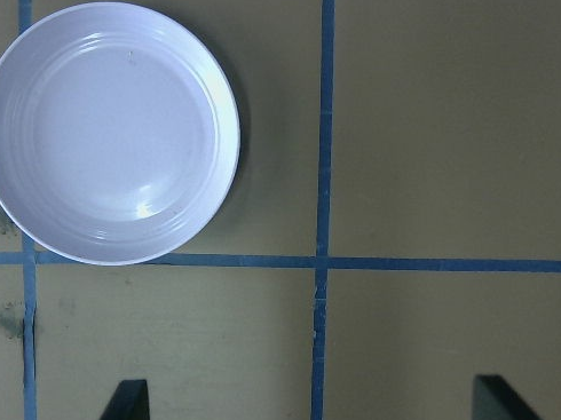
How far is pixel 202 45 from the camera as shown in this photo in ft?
1.291

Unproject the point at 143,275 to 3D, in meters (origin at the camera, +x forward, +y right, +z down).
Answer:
(0.435, -0.113, 0.054)

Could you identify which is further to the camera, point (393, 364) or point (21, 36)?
point (393, 364)

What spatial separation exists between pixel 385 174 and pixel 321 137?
60 mm

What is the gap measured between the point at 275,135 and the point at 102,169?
0.142m

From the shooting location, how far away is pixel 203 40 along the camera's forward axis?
0.418 metres

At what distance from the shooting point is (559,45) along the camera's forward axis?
0.424 metres

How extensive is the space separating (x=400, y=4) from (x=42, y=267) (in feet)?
1.179

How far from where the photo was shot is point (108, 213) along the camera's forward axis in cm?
42.7

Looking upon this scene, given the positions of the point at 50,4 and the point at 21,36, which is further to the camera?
the point at 50,4

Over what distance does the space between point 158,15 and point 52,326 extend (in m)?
0.266

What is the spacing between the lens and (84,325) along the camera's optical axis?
1.439 feet

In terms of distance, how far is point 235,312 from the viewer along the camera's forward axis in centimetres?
44.0

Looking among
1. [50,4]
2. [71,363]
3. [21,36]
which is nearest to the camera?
[21,36]

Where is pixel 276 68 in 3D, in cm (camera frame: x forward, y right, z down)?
(42.1, -0.3, -11.4)

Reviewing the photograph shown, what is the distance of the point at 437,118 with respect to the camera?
427 millimetres

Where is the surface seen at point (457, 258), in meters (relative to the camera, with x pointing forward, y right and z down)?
(0.439, 0.145, 0.039)

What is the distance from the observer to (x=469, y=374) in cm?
44.9

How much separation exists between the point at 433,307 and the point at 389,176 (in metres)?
0.114

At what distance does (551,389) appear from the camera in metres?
0.451

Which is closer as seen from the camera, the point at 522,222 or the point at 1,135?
the point at 1,135

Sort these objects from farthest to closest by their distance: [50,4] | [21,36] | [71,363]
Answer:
[71,363], [50,4], [21,36]

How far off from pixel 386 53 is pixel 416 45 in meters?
0.024
